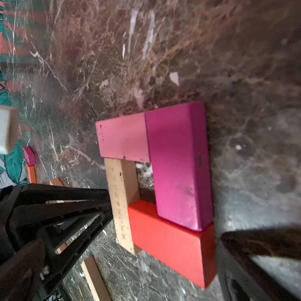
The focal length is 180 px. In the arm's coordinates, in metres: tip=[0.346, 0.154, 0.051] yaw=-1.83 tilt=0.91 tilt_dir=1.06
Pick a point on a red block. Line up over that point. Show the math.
Red block: pixel (173, 245)
Spot straight below the gripper: (160, 228)
Error right in the picture ≈ 0.010 m
Error up in the picture ≈ -0.004 m
Picture right, in the arm's axes = (cos(yaw), sin(yaw)) = (cos(-1.83), sin(-1.83)) = (-0.256, -0.967)
Picture up, in the arm's axes = (-sin(yaw), cos(yaw)) = (0.967, -0.256)
Move = error right * picture right + error up * picture up = 0.010 * (-0.256, -0.967) + (-0.004) * (0.967, -0.256) = (-0.006, -0.009) m
Goal = tip + move = (0.346, 0.154) + (-0.006, -0.009) = (0.340, 0.145) m
Distance to move = sqrt((-0.006)^2 + (-0.009)^2) = 0.011 m
Lined up already (within 0.02 m)? 0.011 < 0.02, so yes
